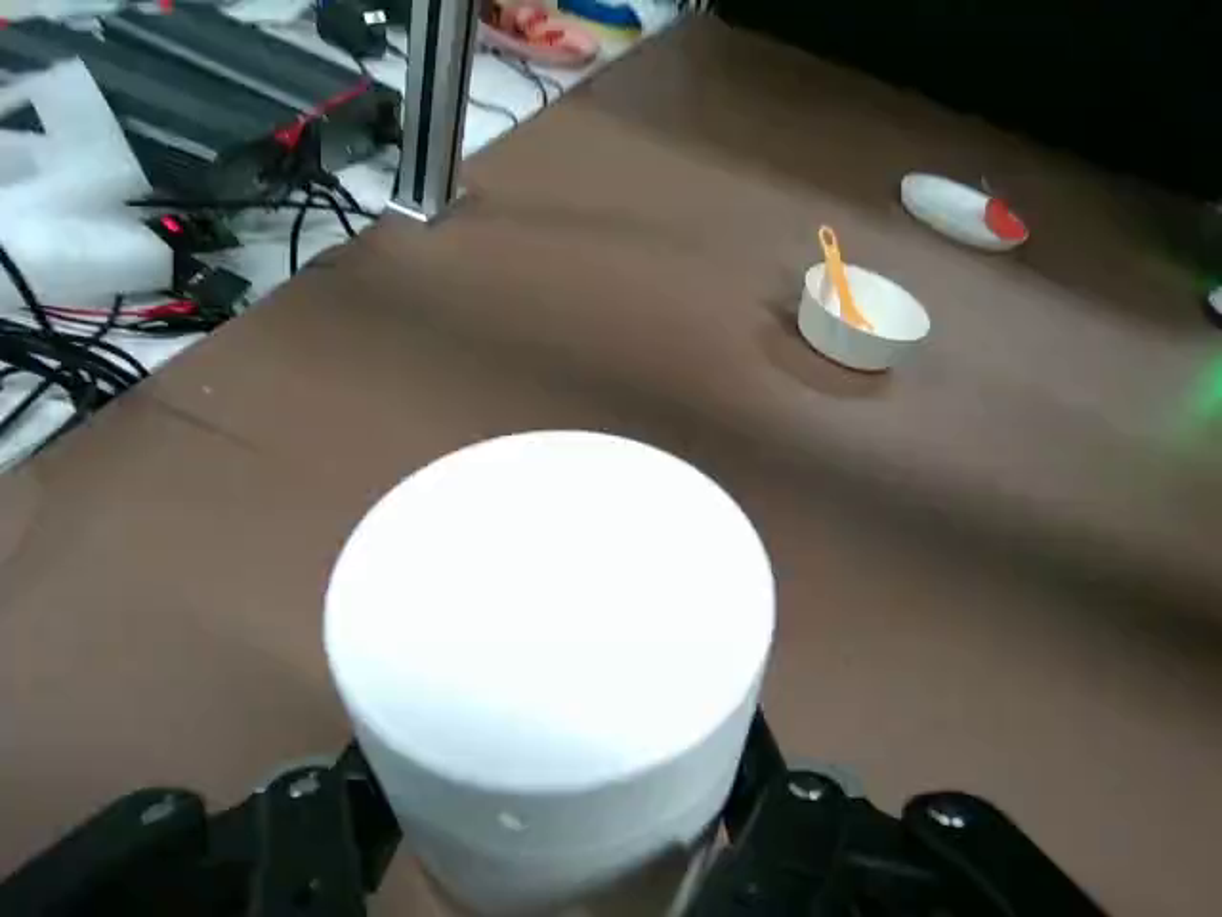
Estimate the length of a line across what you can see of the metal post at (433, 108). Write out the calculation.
True size ≈ 5.0 cm
Endpoints: (403, 105), (464, 112)
Apparent size = √((464 − 403)² + (112 − 105)²) = 61 px
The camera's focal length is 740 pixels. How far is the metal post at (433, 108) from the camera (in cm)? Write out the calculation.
Depth = focal length × true size / apparent size = 740 × 5.0 / 61 = 60.7 cm
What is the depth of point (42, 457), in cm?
39.0
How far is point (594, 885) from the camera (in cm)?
10.0
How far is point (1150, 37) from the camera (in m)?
1.37
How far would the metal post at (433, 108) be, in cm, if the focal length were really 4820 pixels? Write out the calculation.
Depth = focal length × true size / apparent size = 4820 × 5.0 / 61 = 395.1 cm
